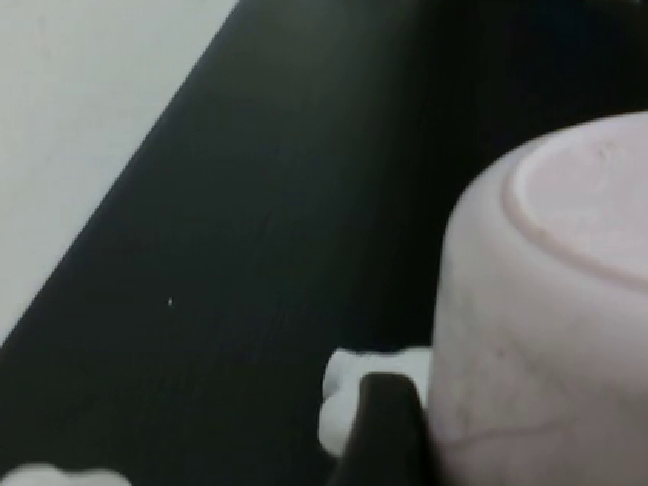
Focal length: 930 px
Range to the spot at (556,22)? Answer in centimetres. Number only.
80.7

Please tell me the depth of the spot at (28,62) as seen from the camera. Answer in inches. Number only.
16.7

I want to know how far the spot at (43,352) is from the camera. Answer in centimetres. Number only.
43.1

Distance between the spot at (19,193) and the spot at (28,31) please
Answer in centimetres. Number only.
7.4

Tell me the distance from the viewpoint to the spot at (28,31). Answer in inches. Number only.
16.5

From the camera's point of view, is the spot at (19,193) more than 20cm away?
yes

